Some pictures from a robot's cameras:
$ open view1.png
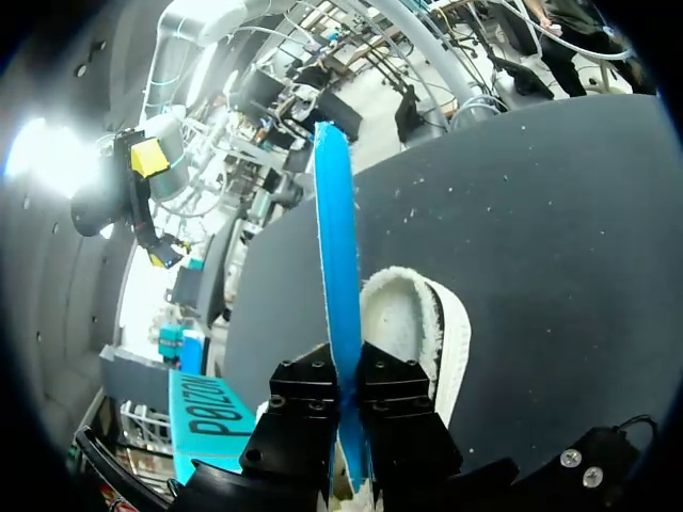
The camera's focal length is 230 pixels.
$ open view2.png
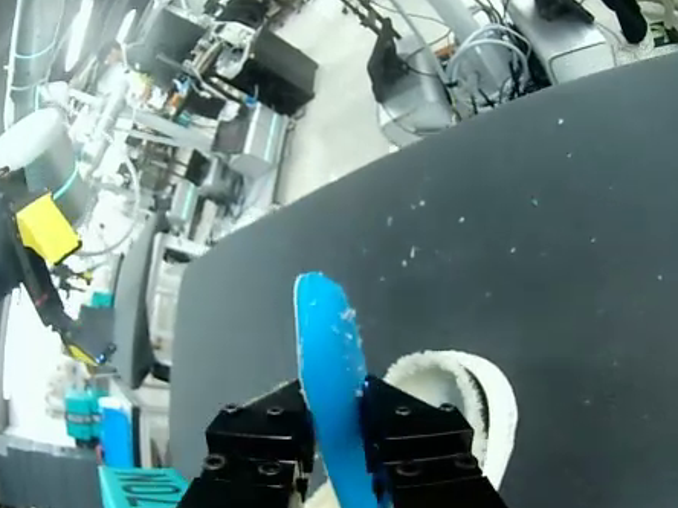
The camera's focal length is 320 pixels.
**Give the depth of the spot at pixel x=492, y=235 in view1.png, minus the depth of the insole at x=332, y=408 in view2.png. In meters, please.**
0.056

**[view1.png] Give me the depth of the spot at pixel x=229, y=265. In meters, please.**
1.092

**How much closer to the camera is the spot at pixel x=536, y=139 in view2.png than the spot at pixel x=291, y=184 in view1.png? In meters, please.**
2.029

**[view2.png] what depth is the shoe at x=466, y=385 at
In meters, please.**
0.136

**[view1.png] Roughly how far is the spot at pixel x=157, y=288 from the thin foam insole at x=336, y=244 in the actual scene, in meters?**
5.231

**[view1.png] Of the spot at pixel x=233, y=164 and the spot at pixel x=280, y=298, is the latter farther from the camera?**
no

